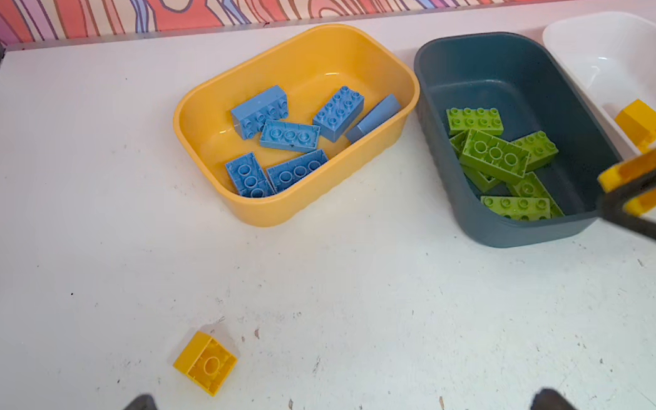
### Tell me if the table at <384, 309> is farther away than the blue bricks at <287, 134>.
no

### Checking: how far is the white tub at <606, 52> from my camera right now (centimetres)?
approx. 55.2 cm

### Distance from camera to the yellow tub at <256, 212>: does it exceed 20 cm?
yes

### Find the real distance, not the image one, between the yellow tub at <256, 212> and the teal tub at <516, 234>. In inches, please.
approx. 9.3 in

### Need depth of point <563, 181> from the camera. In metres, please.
approx. 0.456 m

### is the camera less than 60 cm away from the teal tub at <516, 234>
yes

